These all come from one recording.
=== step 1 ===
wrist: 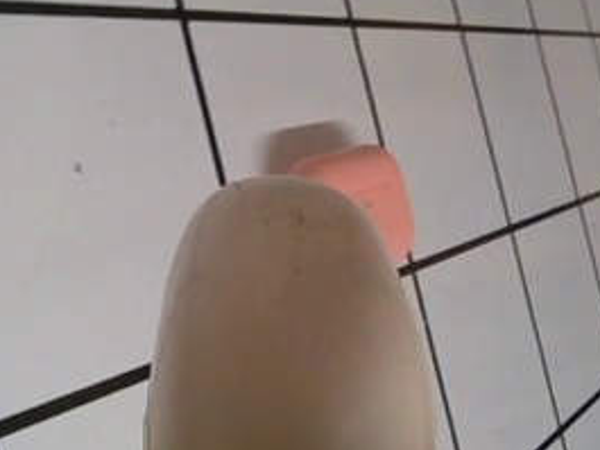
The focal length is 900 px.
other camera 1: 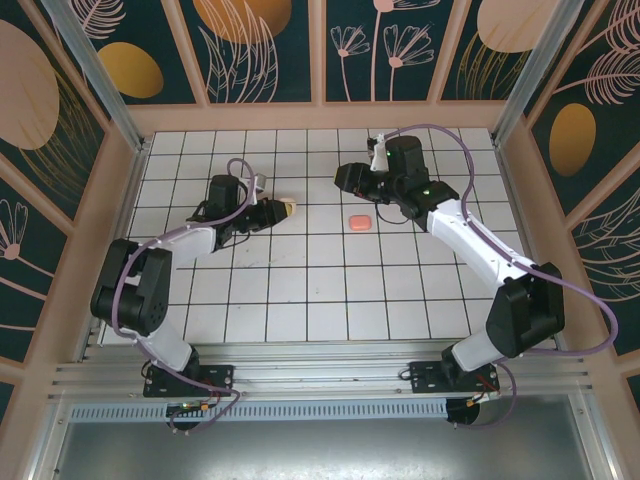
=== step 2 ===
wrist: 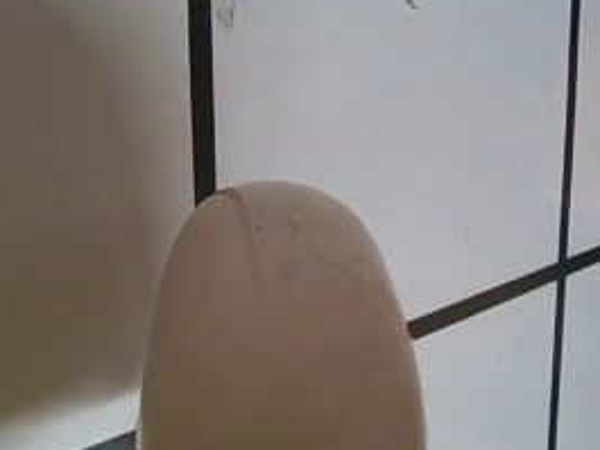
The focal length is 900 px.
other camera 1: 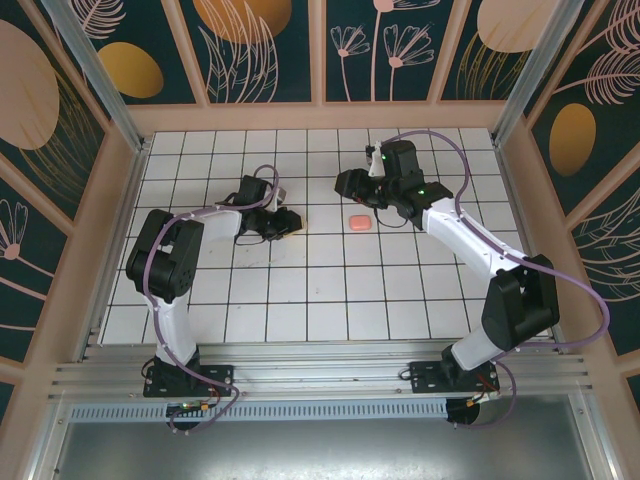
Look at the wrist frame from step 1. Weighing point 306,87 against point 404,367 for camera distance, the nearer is point 404,367.
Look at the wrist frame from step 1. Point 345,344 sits 0.068 meters from the camera.
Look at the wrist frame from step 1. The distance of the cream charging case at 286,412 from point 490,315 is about 0.353 meters.
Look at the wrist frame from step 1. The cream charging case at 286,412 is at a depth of 0.063 meters.
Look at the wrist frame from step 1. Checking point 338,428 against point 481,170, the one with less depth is point 338,428.
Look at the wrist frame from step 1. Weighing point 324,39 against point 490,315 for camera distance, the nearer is point 324,39.
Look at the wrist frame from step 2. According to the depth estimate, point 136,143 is 0.110 meters from the camera.
